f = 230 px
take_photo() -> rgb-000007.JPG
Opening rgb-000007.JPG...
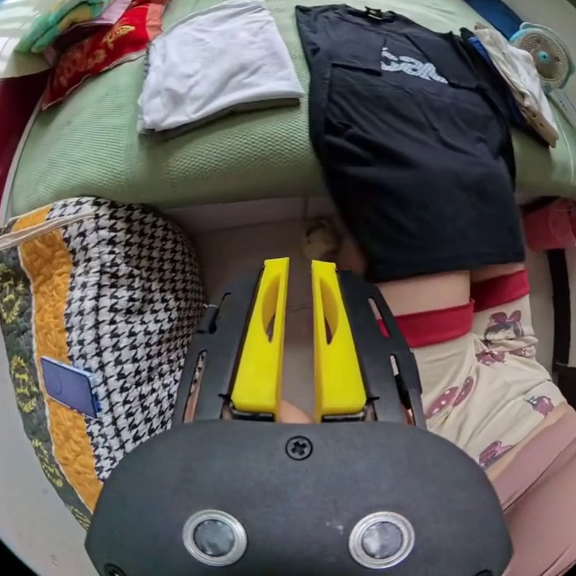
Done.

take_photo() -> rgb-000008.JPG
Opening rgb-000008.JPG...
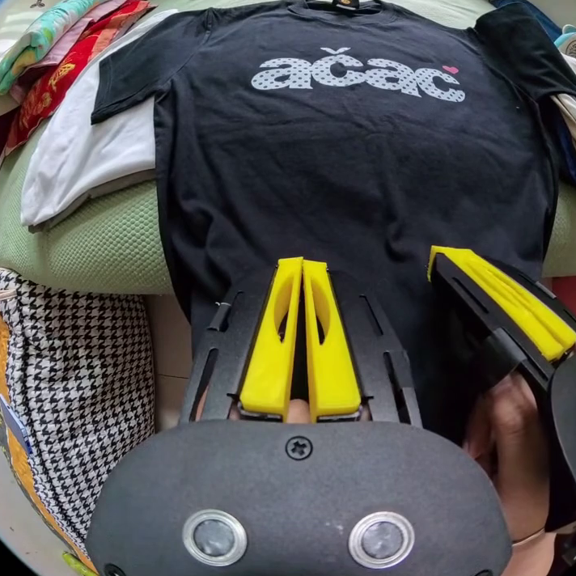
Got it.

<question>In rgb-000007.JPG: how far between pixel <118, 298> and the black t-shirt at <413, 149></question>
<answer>0.592 m</answer>
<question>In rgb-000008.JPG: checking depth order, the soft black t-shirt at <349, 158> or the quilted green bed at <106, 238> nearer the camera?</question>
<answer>The soft black t-shirt</answer>
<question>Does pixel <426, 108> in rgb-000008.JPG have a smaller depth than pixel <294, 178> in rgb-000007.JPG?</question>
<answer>Yes</answer>
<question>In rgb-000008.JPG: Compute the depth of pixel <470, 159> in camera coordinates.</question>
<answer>0.185 m</answer>
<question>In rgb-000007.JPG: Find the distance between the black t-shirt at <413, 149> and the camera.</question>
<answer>0.298 m</answer>
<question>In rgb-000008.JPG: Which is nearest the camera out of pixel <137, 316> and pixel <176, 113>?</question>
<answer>Pixel <176, 113></answer>
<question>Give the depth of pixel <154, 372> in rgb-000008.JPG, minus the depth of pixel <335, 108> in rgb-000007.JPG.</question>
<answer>0.342 m</answer>
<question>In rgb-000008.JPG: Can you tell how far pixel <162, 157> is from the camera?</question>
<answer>0.208 m</answer>
